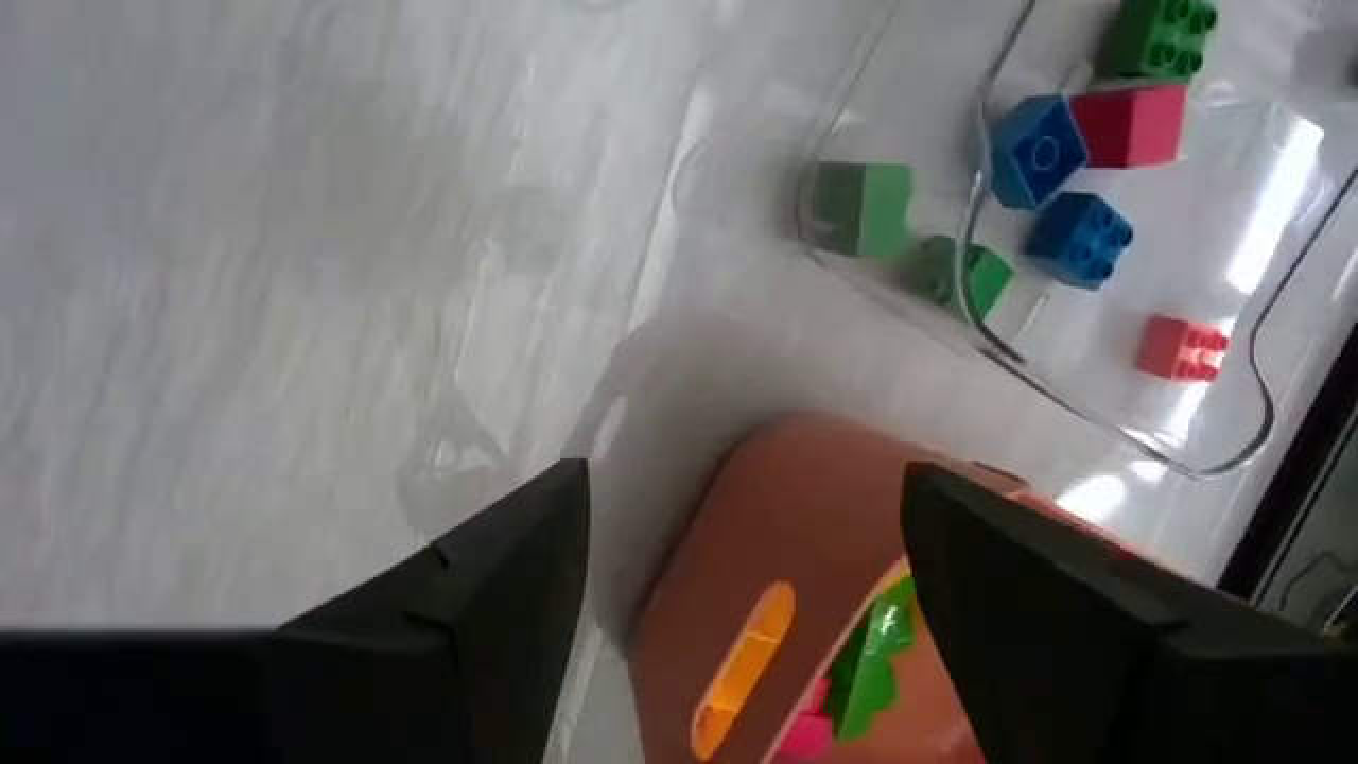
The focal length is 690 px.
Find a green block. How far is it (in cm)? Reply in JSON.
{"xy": [860, 194], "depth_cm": 24.4}
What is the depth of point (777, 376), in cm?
28.9
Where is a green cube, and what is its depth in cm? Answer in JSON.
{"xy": [930, 257], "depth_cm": 29.8}
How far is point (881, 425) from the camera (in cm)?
31.7
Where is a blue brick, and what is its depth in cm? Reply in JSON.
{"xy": [1040, 151], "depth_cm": 27.8}
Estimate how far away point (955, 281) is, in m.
0.28
